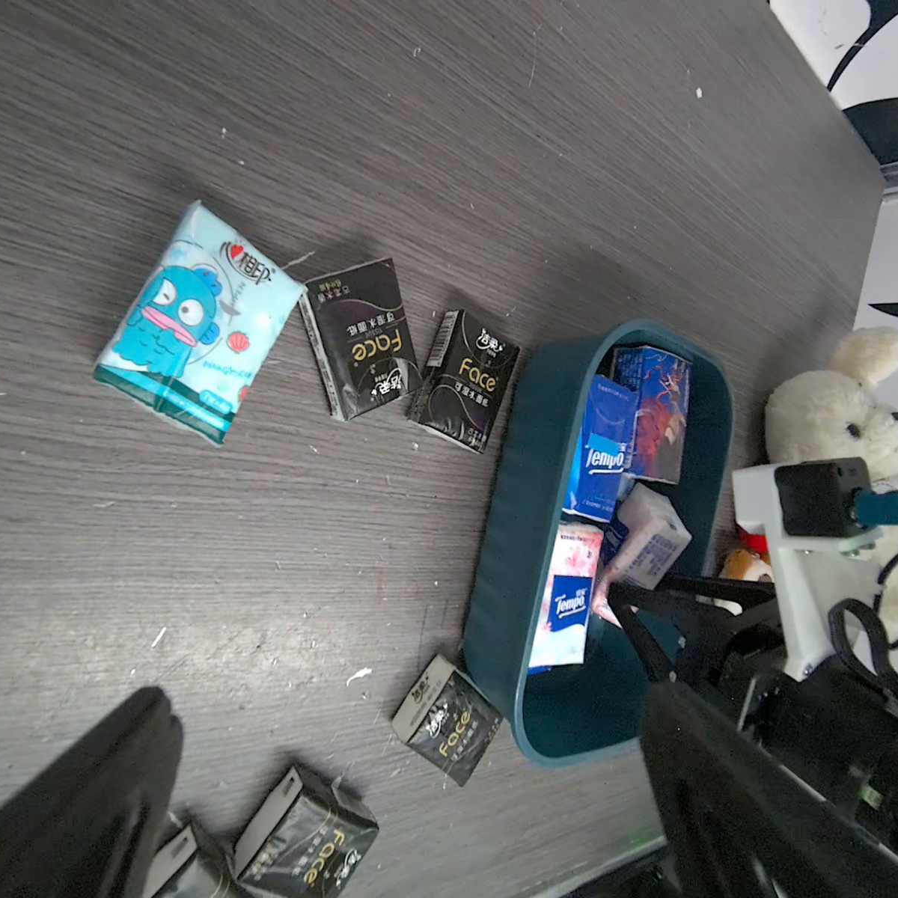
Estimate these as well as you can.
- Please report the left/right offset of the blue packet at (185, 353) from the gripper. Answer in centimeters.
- Roughly 8.2 centimeters to the left for the blue packet at (185, 353).
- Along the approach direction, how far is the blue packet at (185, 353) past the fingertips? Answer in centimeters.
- About 12.4 centimeters, forward only.
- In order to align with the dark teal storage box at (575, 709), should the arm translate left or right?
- Right, that's it.
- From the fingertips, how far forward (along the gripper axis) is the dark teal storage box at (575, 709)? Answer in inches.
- 6.3 inches in the pointing direction.
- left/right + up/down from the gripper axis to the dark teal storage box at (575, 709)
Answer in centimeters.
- Aligning the claw with the dark teal storage box at (575, 709) in the gripper's own frame takes 11.8 centimeters to the right and 21.8 centimeters down.
